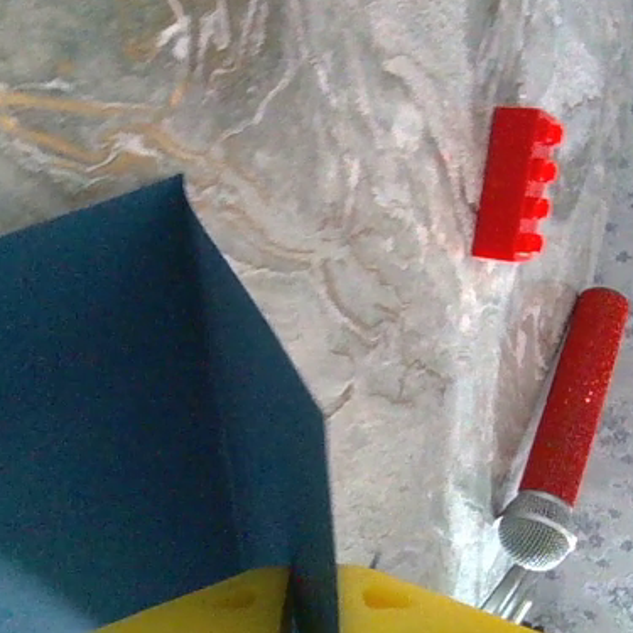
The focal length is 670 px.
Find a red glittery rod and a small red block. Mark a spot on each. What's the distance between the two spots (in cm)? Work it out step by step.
Red glittery rod: pixel (566, 432), depth ≈ 48.2 cm
Small red block: pixel (520, 167), depth ≈ 27.7 cm
Offset in the image plane ≈ 17.0 cm
Depth offset = 48.2 - 27.7 = 20.5 cm
Straight-line distance = sqrt(offset in the image plane^2 + depth offset^2) = sqrt(17.0^2 + 20.5^2) = 26.6 cm
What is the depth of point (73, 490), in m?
0.125
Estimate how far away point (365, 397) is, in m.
0.231
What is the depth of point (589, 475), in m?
0.694
